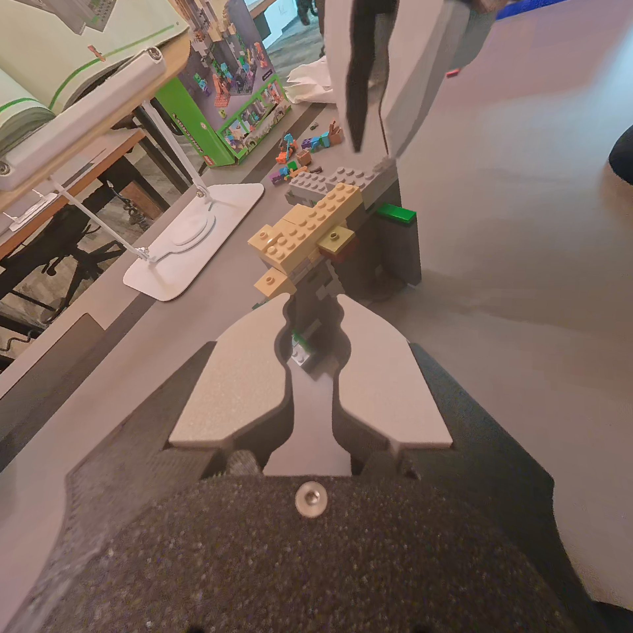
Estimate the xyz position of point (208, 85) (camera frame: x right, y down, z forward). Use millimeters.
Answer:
(-171, -365, 419)

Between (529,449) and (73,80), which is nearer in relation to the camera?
(529,449)

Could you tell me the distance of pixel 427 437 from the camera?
0.211 feet

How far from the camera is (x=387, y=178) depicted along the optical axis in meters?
0.161

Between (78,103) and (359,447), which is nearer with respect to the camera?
(359,447)

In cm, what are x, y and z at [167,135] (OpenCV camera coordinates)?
(-19.9, -24.1, 35.5)

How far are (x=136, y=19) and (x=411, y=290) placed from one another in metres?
0.399

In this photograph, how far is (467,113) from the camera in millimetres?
311

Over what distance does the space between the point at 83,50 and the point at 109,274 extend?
0.970 ft

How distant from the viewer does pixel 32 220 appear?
109.4 centimetres

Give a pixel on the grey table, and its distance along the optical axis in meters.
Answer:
[513,274], 0.191 meters

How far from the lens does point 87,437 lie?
0.862ft

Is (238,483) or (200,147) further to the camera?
(200,147)

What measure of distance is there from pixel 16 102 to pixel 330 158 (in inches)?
12.28

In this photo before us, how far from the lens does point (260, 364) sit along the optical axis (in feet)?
0.275

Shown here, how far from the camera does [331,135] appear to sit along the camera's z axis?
383mm

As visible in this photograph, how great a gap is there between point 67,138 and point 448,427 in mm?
385

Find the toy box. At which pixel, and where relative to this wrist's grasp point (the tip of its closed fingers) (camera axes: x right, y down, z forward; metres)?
(233,103), offset (-0.141, -0.356, 0.311)

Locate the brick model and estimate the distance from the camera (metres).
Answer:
(308, 226), 0.144 metres

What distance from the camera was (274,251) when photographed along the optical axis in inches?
5.67
